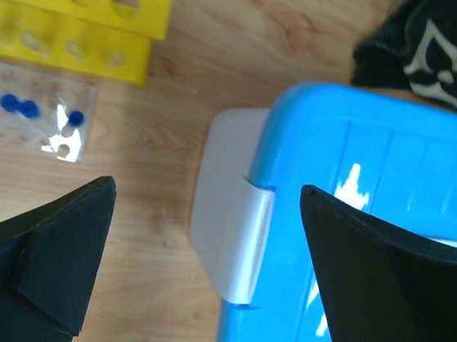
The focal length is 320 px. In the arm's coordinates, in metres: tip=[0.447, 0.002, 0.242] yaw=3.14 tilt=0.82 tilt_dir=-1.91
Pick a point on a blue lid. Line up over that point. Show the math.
Blue lid: at (387, 154)
Where the gripper would land: (143, 144)
Gap right in the image ~ 0.158 m
Gap up in the image ~ 0.007 m (measured in the arm's xy plane; from this camera angle, the point appears below the landing spot)
Image right, in the arm's axes = (cos(yaw), sin(yaw)) = (cos(3.14), sin(3.14)) = (-1.000, 0.002)
Image up, in the arm's axes = (-sin(yaw), cos(yaw)) = (-0.002, -1.000)
Move = gap right * image right + gap up * image up = 0.158 * (-1.000, 0.002) + 0.007 * (-0.002, -1.000) = (-0.158, -0.007) m
Target = tip + move = (0.447, 0.002) + (-0.158, -0.007) = (0.289, -0.005) m
Distance to move = sqrt((-0.158)**2 + (-0.007)**2) = 0.158 m
Lined up before moving (within 0.02 m)? 0.158 >= 0.02, so no
